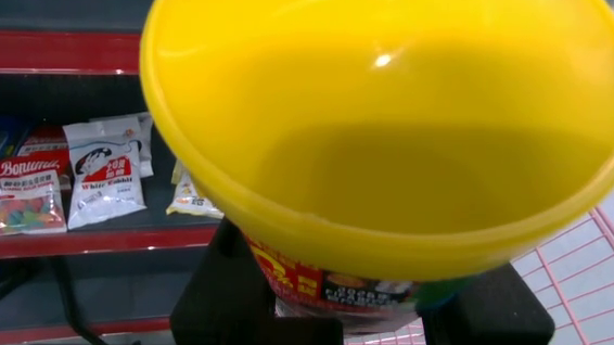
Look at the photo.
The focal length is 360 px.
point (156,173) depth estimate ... 71.8 centimetres
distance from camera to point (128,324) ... 92.6 centimetres
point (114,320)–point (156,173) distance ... 47.0 centimetres
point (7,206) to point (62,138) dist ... 16.6 centimetres
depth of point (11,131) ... 72.2 centimetres
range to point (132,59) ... 34.5 centimetres
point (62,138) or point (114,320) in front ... Point (62,138)
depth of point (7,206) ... 64.3 centimetres
